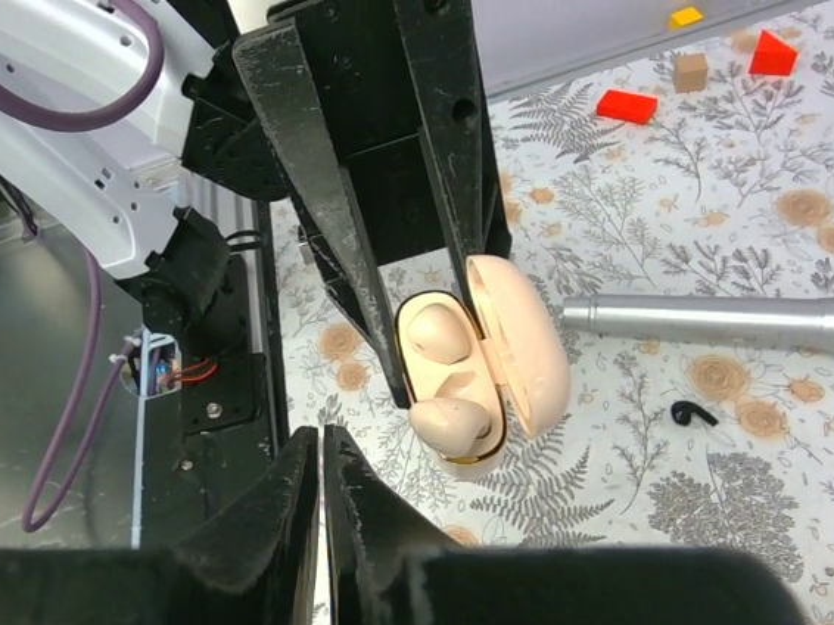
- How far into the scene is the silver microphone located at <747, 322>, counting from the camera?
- Around 45.6 cm.
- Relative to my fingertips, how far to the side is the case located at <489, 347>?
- 4.5 cm to the right.
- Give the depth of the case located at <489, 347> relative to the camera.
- Around 16.9 cm.
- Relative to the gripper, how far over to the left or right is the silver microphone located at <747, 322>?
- 30.6 cm to the right.
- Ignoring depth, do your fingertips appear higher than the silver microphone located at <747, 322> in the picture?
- No.
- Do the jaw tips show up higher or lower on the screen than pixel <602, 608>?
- Higher.
